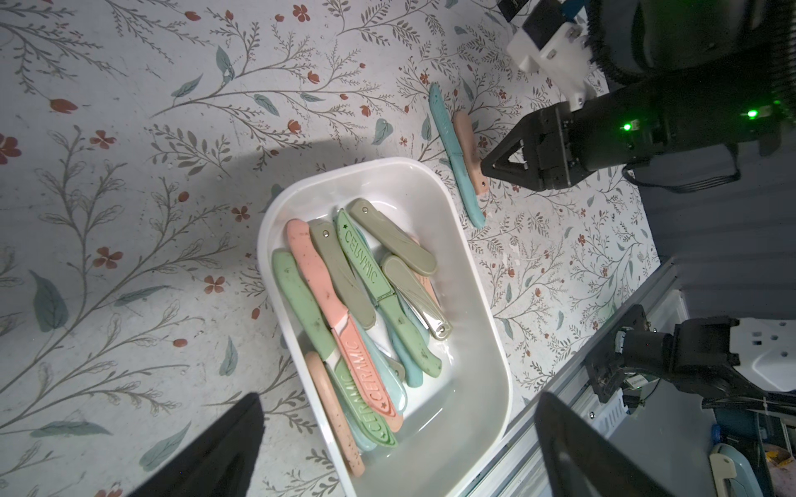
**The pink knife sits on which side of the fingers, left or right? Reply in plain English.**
The lateral correction needed for the pink knife is to the left.

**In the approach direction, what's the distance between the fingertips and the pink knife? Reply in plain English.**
Counting only the direction the gripper points, the pink knife is ahead of the jaw tips by 8.8 cm.

